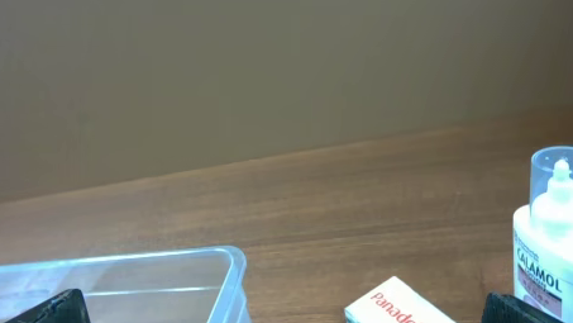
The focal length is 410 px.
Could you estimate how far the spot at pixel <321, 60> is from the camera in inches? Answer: 22.5
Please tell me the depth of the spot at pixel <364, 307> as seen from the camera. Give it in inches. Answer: 11.8
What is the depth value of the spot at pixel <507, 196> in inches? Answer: 16.4
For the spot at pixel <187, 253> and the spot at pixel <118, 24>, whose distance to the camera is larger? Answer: spot at pixel <118, 24>
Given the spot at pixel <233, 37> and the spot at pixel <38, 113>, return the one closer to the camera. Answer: spot at pixel <233, 37>
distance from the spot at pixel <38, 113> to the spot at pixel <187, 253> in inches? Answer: 20.5
